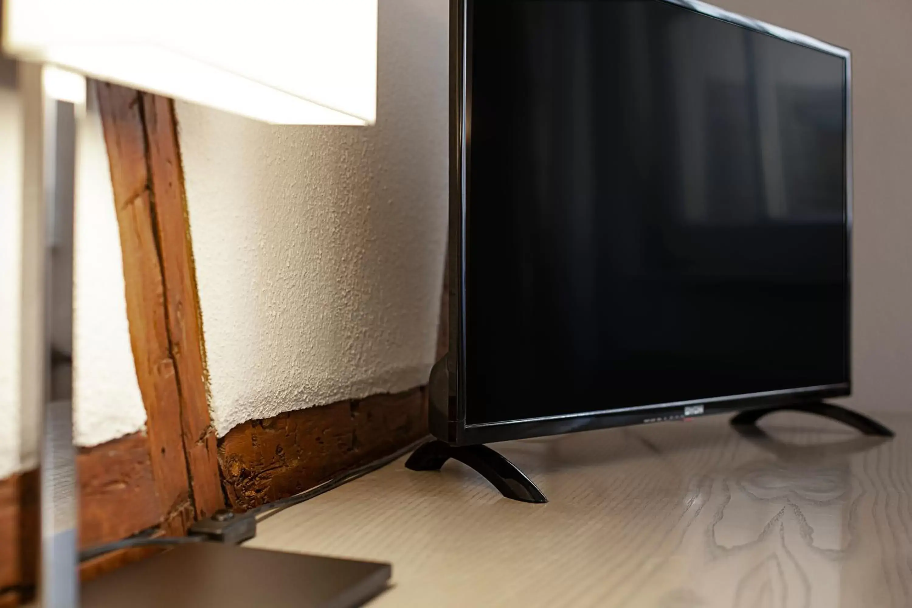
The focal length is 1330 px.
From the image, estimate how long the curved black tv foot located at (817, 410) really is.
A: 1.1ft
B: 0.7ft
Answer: B
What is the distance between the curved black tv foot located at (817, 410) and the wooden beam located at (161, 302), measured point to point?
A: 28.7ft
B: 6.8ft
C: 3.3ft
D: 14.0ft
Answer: C
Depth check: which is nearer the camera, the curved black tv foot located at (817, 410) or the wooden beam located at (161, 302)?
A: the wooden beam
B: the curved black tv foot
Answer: A
